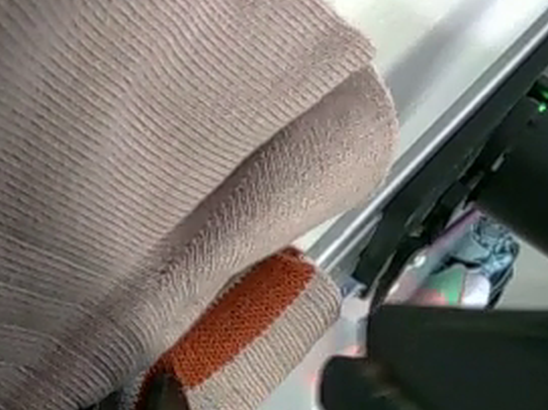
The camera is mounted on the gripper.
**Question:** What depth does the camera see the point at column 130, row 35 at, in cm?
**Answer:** 8.8 centimetres.

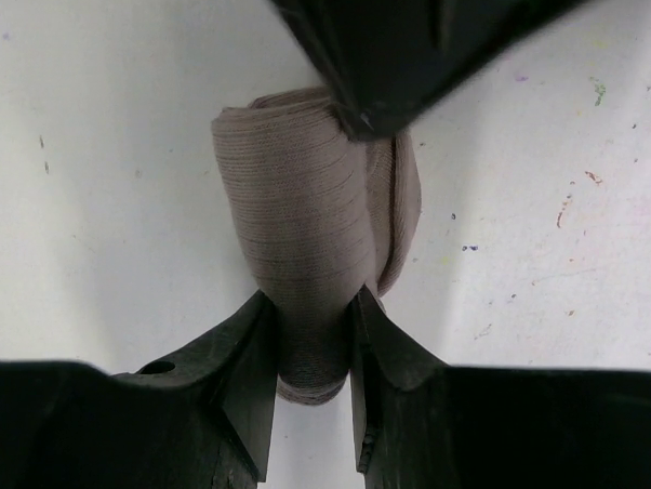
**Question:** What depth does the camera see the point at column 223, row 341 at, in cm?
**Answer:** 9.1 centimetres.

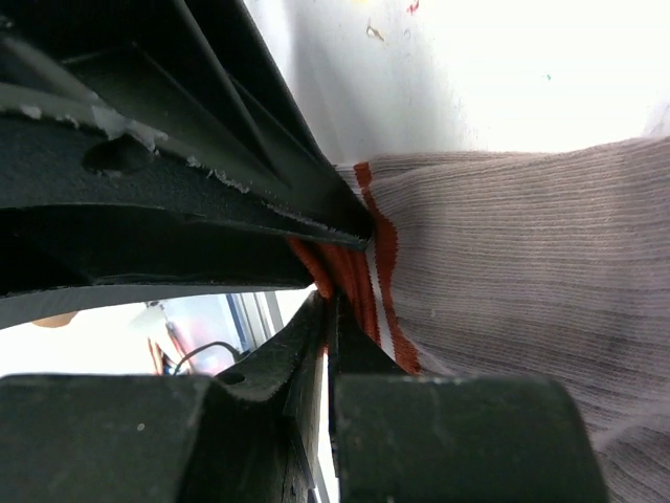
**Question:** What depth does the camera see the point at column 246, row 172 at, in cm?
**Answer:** 8.5 centimetres.

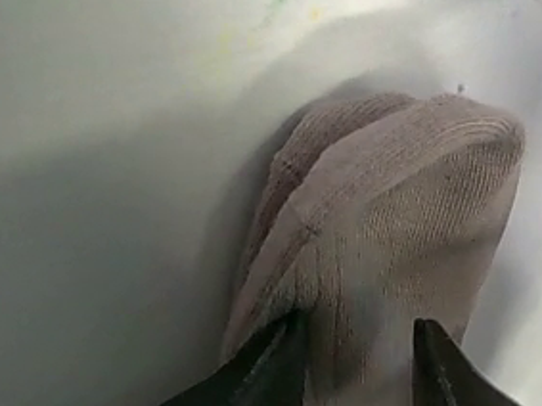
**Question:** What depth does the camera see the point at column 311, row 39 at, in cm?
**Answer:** 13.5 centimetres.

